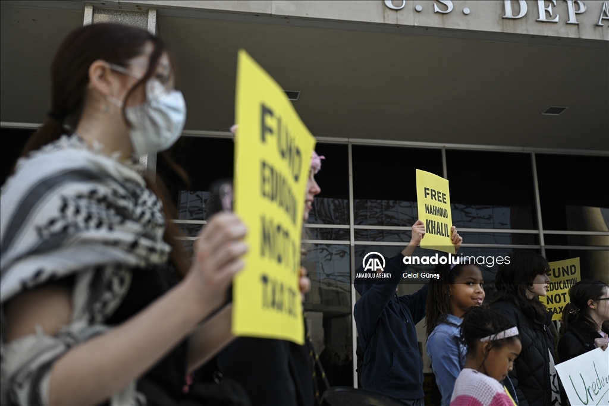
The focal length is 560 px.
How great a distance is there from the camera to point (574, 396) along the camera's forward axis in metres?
3.67

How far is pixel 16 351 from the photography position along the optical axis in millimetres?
1024

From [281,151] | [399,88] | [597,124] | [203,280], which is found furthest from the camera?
[597,124]

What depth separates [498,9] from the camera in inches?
239

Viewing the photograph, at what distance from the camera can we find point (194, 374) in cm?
165

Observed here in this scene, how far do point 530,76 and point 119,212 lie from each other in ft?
23.2

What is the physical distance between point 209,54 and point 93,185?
5813 mm

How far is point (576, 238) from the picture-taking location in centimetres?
961

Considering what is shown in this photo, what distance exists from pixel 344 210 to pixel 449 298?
498cm

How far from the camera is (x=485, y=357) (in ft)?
10.6

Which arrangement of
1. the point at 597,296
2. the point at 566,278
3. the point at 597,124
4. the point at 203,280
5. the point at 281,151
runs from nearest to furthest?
1. the point at 203,280
2. the point at 281,151
3. the point at 597,296
4. the point at 566,278
5. the point at 597,124

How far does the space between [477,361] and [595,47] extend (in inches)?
187

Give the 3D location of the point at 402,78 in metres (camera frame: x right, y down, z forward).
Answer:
(1.27, -1.61, 7.20)

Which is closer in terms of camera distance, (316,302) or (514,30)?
(514,30)

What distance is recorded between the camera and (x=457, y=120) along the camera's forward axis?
28.4ft

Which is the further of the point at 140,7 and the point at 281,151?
the point at 140,7

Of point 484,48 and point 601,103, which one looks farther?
point 601,103

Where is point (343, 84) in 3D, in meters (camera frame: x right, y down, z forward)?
(0.51, -1.57, 7.37)

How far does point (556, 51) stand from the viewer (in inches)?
258

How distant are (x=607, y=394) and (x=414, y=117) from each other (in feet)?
17.3

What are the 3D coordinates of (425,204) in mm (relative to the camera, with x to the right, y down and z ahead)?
(885, 9, 4082)

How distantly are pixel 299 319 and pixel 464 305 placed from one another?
10.4ft

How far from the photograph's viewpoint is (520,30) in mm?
6062
